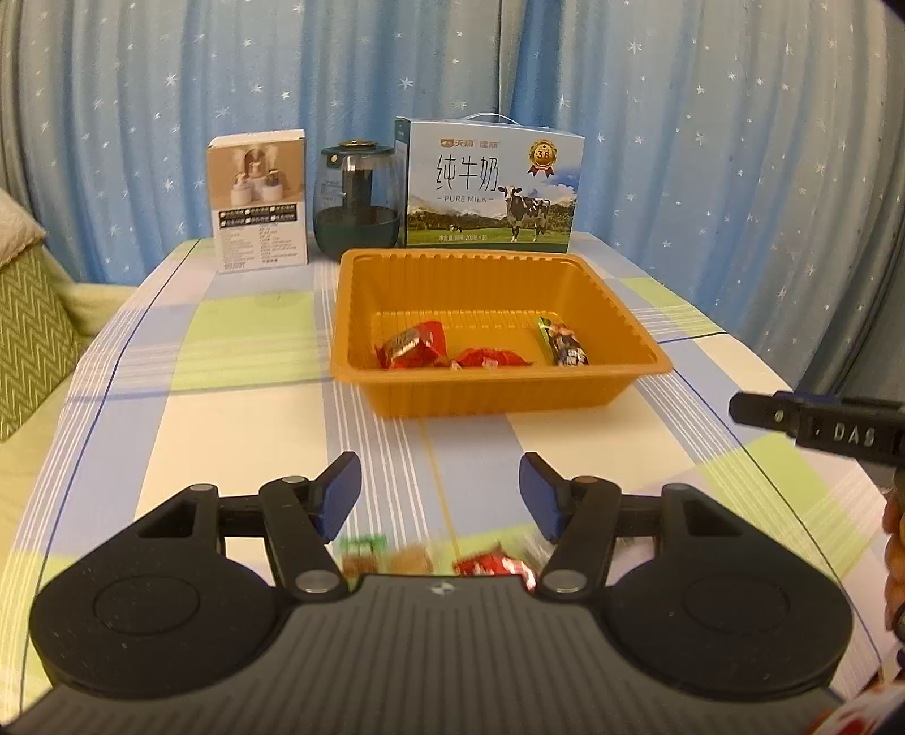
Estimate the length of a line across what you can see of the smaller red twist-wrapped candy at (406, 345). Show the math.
Physical span ≈ 6.3 cm
Endpoints: (376, 348), (445, 342)
Span in the image = √((445 - 376)² + (348 - 342)²) = 69 px
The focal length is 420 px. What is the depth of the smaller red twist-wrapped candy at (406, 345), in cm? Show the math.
Depth = focal length · physical span / span in the image = 420 · 6.3 / 69 = 38.3 cm
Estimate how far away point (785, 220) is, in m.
0.788
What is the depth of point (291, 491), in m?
0.091
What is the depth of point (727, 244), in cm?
86.0
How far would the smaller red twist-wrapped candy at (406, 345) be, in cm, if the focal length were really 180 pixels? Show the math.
Depth = focal length · physical span / span in the image = 180 · 6.3 / 69 = 16.4 cm
